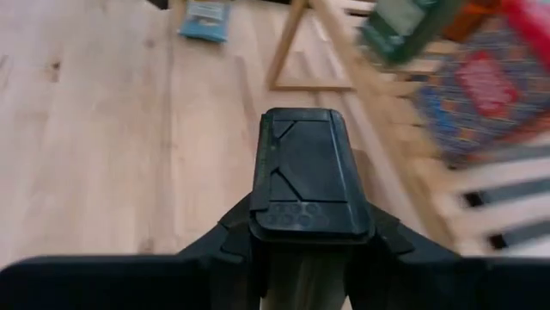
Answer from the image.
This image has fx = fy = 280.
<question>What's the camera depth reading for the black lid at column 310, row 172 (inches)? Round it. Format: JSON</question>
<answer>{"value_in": 3}</answer>
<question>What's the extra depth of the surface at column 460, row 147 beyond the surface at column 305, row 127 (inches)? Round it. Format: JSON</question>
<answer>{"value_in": 3}</answer>
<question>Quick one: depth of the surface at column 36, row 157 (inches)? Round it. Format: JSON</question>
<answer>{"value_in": 11}</answer>
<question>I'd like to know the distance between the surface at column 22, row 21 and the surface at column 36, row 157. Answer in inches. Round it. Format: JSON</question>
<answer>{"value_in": 8}</answer>
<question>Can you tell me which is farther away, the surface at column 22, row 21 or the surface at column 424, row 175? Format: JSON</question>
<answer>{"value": "surface at column 22, row 21"}</answer>
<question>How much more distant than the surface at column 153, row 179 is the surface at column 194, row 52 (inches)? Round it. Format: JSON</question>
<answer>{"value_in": 5}</answer>
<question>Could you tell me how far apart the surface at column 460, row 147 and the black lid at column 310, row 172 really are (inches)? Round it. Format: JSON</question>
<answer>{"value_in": 6}</answer>
